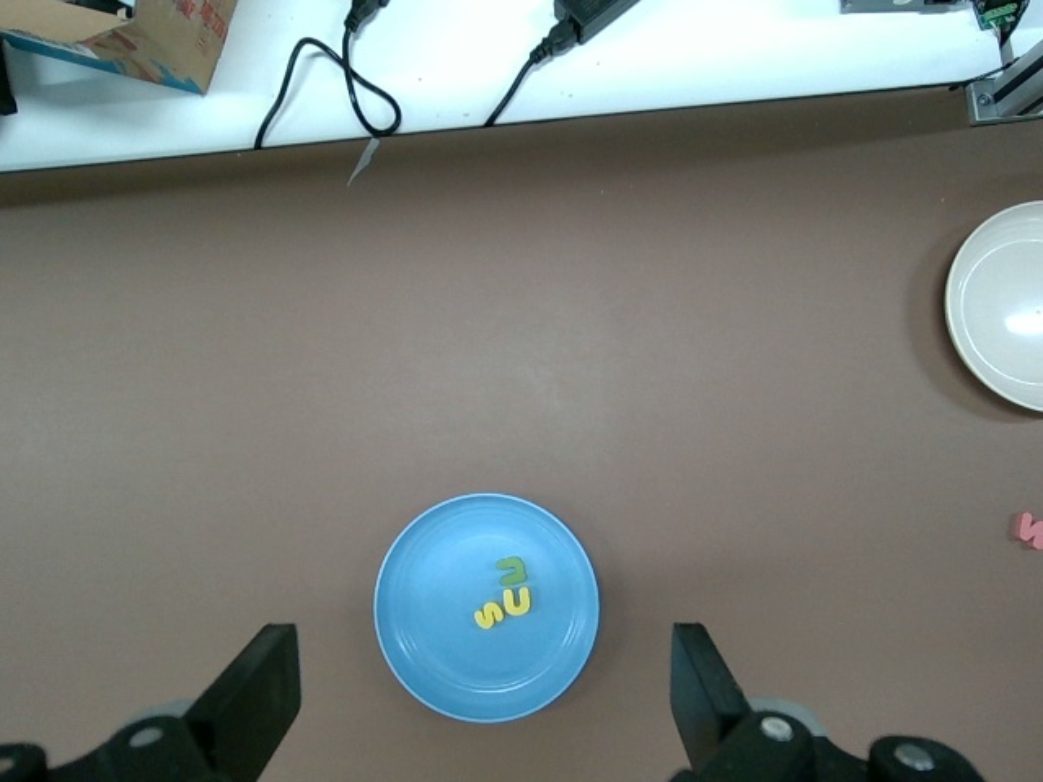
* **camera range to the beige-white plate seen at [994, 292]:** 23.3 in
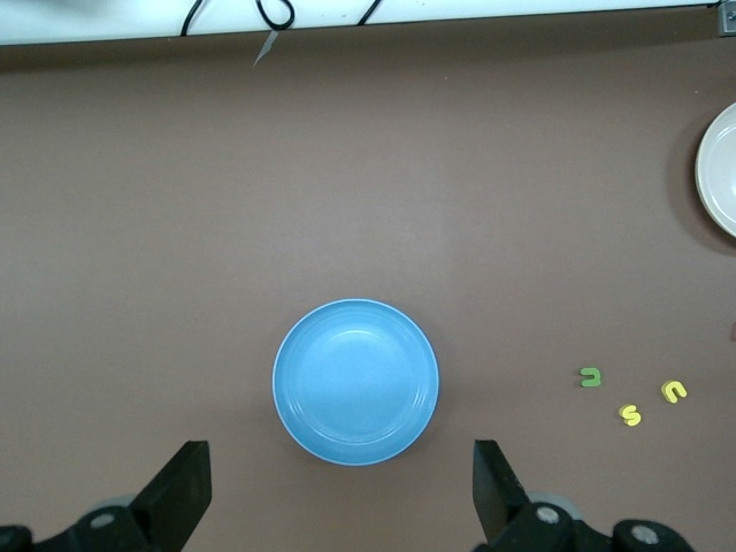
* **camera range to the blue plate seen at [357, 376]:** 21.7 in
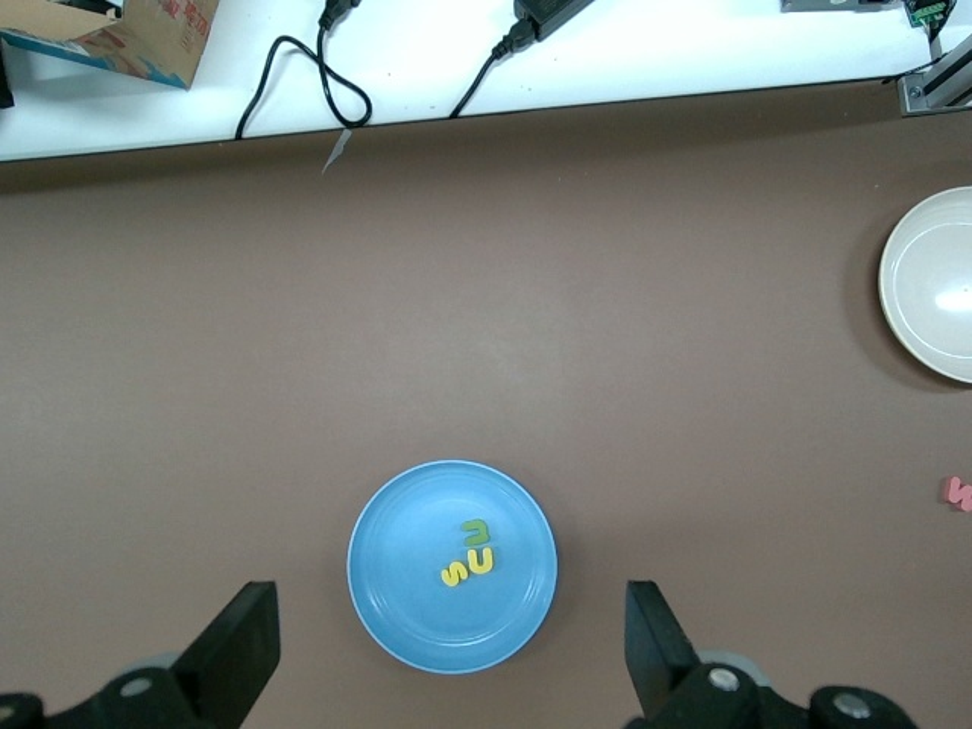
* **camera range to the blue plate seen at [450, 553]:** 22.6 in
